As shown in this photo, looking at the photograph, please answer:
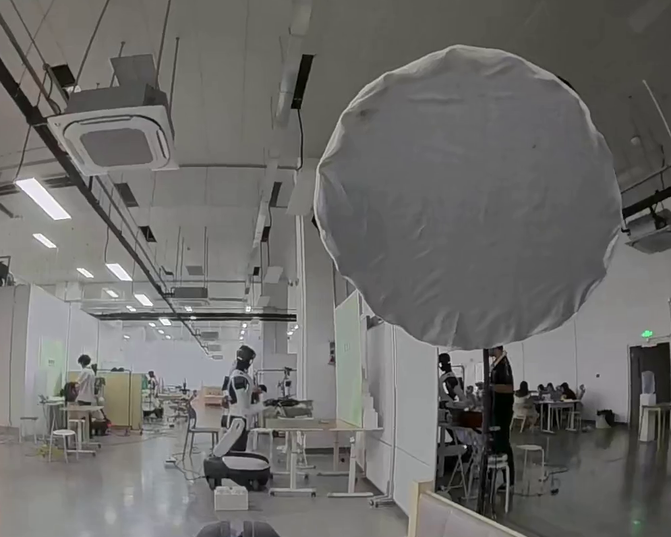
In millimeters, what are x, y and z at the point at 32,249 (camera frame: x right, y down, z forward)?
(-6254, -761, 6406)

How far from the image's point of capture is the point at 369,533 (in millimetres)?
2427

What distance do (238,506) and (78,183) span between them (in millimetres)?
4148

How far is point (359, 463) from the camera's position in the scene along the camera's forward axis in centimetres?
423.0

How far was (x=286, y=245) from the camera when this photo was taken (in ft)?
25.266

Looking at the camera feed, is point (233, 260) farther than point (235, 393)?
Yes

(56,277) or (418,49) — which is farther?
(56,277)

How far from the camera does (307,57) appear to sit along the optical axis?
463.3 cm

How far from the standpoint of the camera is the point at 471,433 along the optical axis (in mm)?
3448

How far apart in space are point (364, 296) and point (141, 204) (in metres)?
7.431

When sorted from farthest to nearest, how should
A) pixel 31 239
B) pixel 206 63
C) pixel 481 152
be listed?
1. pixel 31 239
2. pixel 206 63
3. pixel 481 152

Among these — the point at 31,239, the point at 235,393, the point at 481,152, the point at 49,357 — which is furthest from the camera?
the point at 31,239

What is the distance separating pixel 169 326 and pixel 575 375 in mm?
8584

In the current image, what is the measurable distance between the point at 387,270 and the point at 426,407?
6.341 ft

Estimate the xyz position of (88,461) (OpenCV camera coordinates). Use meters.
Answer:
(-3.348, 2.559, 3.974)

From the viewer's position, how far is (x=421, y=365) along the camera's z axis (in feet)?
9.283

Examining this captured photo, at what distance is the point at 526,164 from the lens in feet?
2.853

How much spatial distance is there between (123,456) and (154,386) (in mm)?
1888

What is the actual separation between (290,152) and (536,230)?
227.03 inches

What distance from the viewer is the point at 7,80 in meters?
2.191

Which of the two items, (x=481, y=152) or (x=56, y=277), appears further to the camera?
(x=56, y=277)

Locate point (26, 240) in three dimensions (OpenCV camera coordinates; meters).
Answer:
(-6.352, -0.984, 6.326)

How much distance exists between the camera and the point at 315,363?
230.74 inches
